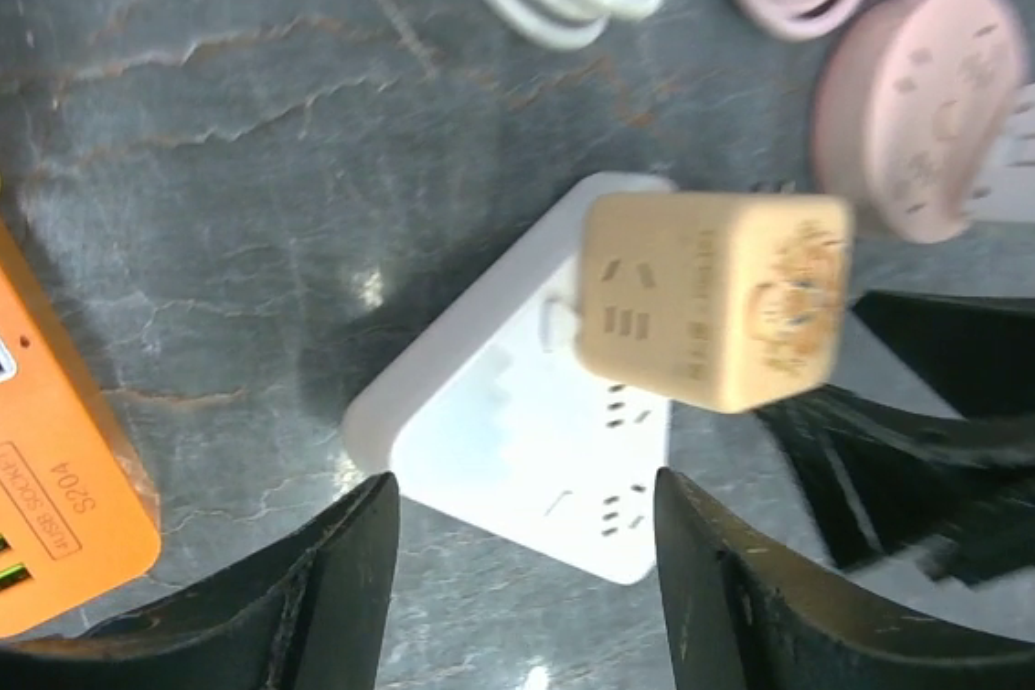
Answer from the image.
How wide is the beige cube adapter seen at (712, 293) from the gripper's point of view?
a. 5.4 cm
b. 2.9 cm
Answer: a
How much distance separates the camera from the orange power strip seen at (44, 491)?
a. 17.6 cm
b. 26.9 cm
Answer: a
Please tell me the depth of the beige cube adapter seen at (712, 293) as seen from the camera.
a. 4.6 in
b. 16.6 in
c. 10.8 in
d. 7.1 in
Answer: d
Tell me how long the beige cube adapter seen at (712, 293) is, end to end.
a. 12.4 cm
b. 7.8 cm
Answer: b
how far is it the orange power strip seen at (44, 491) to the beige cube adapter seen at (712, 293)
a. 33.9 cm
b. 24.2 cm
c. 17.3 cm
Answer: c
